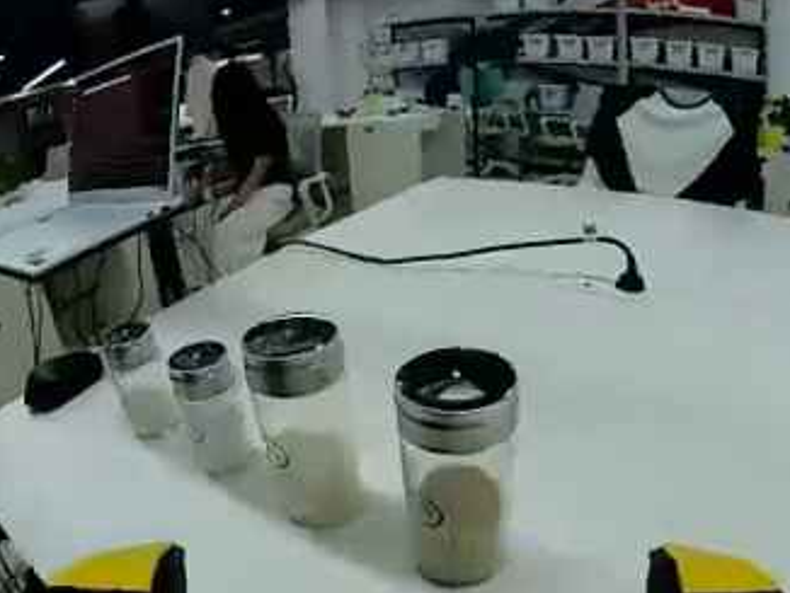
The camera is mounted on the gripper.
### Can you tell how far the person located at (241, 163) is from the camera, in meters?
Roughly 2.074 m from the viewpoint.

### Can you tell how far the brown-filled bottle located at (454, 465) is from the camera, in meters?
Roughly 0.215 m from the viewpoint.

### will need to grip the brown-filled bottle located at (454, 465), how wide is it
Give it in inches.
2.0 in

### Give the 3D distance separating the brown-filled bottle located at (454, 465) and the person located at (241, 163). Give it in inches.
Around 85.0 in.

